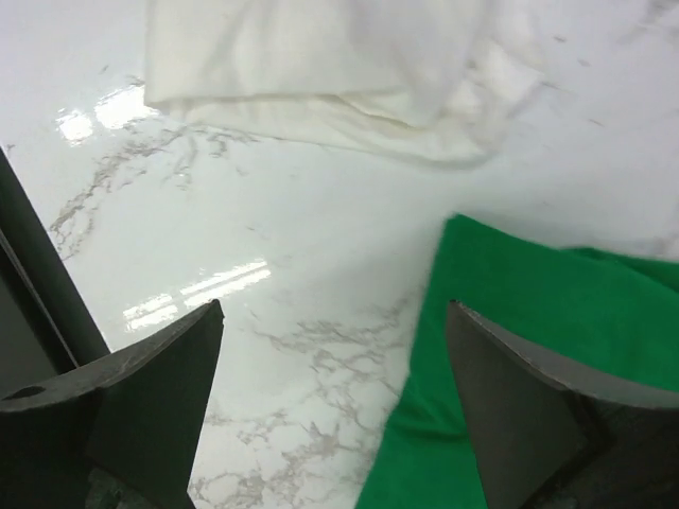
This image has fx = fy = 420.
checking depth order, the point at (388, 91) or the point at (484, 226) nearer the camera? The point at (388, 91)
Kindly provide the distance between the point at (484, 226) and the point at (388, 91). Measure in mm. 104 millimeters
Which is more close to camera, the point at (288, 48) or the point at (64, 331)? The point at (288, 48)
